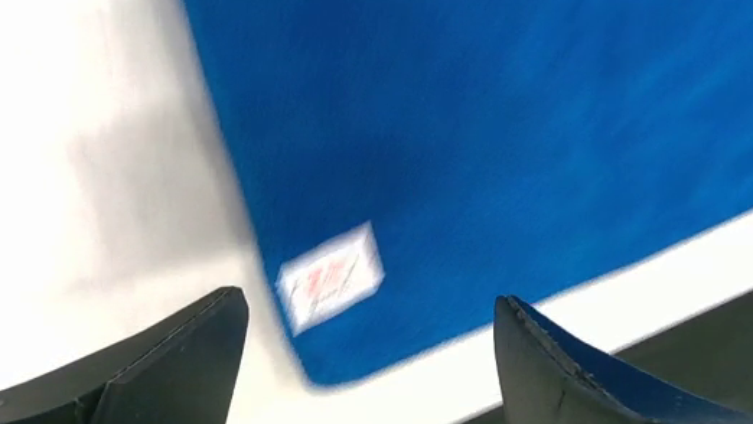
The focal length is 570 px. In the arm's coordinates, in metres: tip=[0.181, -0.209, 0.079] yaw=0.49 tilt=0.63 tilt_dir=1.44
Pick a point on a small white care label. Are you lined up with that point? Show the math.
Small white care label: at (336, 276)
Where the gripper would land if lowered vertically: (307, 229)
Offset right in the picture ~ 0.011 m
Offset up in the picture ~ -0.022 m
Picture right, in the arm's axes = (cos(yaw), sin(yaw)) = (cos(0.49), sin(0.49)) = (0.882, 0.471)
Picture up, in the arm's axes = (-sin(yaw), cos(yaw)) = (-0.471, 0.882)
Move = offset right * picture right + offset up * picture up = 0.011 * (0.882, 0.471) + (-0.022) * (-0.471, 0.882) = (0.020, -0.014) m
Target = tip + move = (0.181, -0.209) + (0.020, -0.014) = (0.201, -0.223) m
Length of the move = sqrt(0.020**2 + (-0.014)**2) = 0.024 m
Lined up (within 0.02 m)? 0.024 >= 0.02, so no
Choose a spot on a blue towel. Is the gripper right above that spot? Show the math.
Blue towel: at (544, 82)
Where the gripper would land if lowered vertically: (307, 229)
Offset right in the picture ~ 0.089 m
Offset up in the picture ~ 0.048 m
Picture right, in the arm's axes = (cos(yaw), sin(yaw)) = (cos(0.49), sin(0.49)) = (0.882, 0.471)
Picture up, in the arm's axes = (-sin(yaw), cos(yaw)) = (-0.471, 0.882)
Move = offset right * picture right + offset up * picture up = 0.089 * (0.882, 0.471) + 0.048 * (-0.471, 0.882) = (0.056, 0.084) m
Target = tip + move = (0.181, -0.209) + (0.056, 0.084) = (0.237, -0.125) m
Length of the move = sqrt(0.056**2 + 0.084**2) = 0.101 m
Lined up (within 0.02 m)? 0.101 >= 0.02, so no
